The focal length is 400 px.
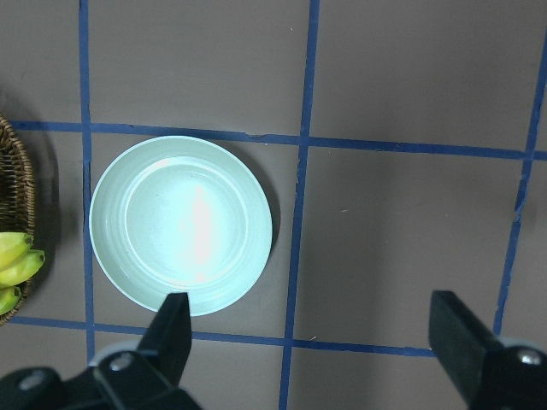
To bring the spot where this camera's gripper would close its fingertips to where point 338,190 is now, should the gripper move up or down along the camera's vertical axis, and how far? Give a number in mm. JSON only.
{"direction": "up", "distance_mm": 53}

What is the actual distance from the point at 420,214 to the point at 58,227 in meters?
0.41

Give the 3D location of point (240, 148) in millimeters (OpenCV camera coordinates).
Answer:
(-43, -60, 431)

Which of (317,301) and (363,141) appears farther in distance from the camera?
(317,301)

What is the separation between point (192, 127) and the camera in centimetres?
42.9

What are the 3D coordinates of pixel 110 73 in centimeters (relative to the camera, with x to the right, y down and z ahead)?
(-17.9, -13.7, 42.2)

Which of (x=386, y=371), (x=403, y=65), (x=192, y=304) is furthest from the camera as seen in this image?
(x=386, y=371)

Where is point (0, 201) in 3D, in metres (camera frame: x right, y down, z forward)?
(-0.312, -0.003, 0.443)

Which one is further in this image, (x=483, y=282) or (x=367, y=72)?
(x=483, y=282)

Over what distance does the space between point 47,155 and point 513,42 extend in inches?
19.92

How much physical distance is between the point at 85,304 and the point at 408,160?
0.41 meters

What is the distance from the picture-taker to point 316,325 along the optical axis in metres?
0.47

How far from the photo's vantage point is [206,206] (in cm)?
43.9

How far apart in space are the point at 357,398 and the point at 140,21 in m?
0.49

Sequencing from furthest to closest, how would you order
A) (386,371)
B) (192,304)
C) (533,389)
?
(386,371), (192,304), (533,389)

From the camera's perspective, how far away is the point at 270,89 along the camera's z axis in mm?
419

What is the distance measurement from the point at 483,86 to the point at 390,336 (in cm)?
29.2

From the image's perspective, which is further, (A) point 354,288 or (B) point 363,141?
(A) point 354,288

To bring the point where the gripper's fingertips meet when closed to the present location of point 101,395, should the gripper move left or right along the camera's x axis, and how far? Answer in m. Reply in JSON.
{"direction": "left", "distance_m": 0.052}

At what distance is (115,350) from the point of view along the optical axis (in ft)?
1.58

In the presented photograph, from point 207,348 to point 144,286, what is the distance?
108mm

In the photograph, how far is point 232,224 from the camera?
1.445 feet

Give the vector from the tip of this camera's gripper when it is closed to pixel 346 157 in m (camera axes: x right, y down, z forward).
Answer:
(0.060, -0.088, 0.270)

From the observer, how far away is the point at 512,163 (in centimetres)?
42.4

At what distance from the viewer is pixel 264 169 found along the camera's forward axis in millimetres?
435

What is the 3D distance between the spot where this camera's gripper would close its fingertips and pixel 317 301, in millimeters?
313

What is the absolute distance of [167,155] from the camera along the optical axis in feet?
1.39
